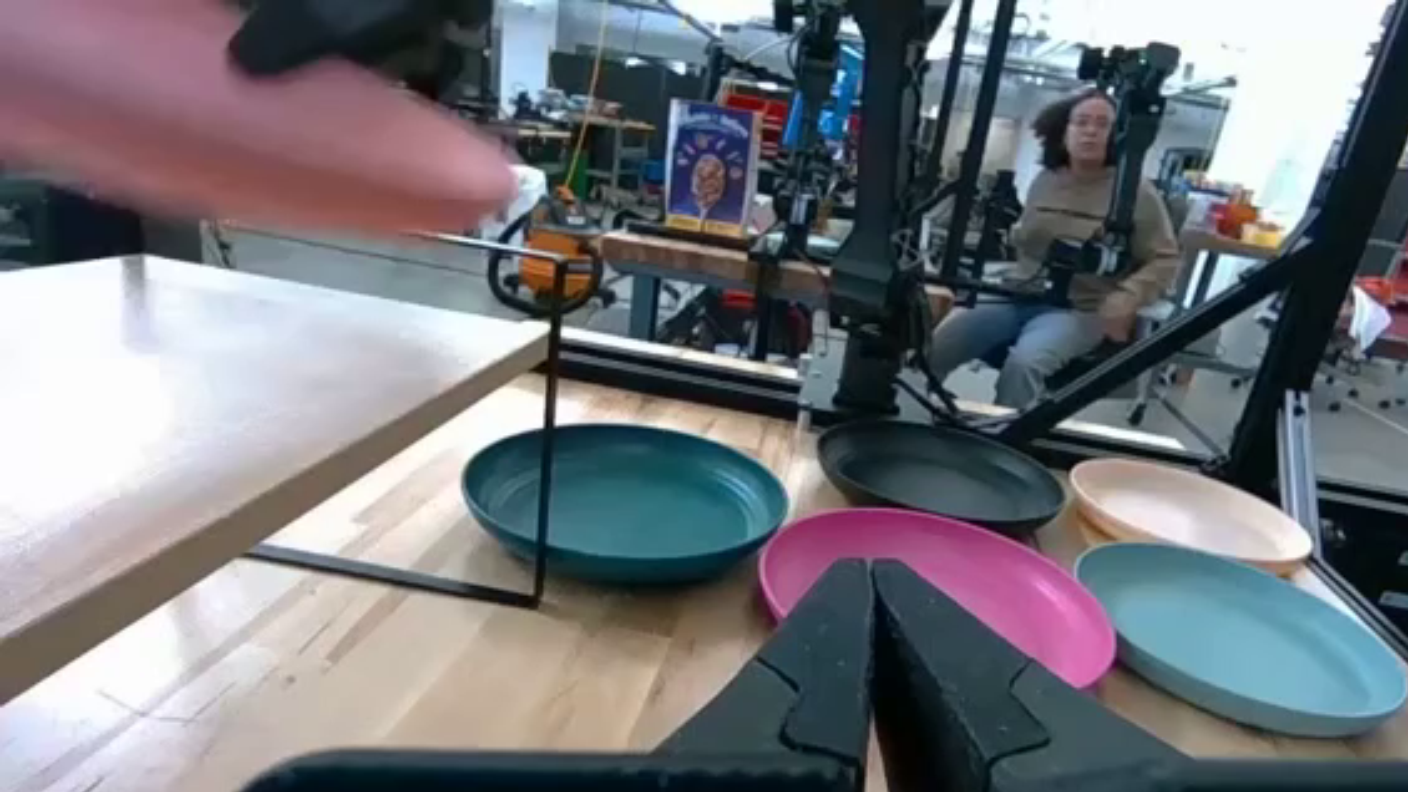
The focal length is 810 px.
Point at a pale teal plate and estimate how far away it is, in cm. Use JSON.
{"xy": [1237, 643], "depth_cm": 51.3}
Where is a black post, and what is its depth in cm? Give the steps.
Pixel: (1336, 247)
Opposite edges: (1307, 227), (1362, 249)
Apparent size = sqrt((1362 - 1307)**2 + (249 - 227)**2) = 59 px
Physical size ~ 5.2 cm
Distance from the camera = focal length * physical size / apparent size = 810 * 5.2 / 59 = 71.4 cm
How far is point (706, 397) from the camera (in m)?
0.794
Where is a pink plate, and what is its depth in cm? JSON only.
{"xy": [1010, 586], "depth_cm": 51.1}
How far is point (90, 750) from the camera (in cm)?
29.4
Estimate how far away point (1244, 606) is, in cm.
55.6
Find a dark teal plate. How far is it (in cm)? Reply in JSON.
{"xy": [666, 506], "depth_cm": 54.9}
